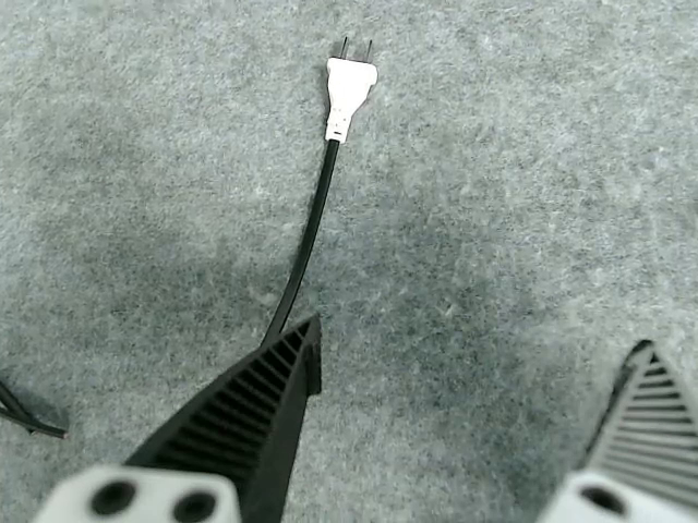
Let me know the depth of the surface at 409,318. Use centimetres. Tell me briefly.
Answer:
21.3 cm, roughly.
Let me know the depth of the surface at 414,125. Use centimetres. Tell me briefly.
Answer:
23.6 cm, roughly.
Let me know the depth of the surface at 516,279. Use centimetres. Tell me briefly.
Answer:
21.2 cm, roughly.
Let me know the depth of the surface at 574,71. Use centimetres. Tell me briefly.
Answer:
23.4 cm, roughly.
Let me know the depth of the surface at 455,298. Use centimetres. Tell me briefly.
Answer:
21.3 cm, roughly.
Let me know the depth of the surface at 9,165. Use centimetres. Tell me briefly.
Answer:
25.6 cm, roughly.
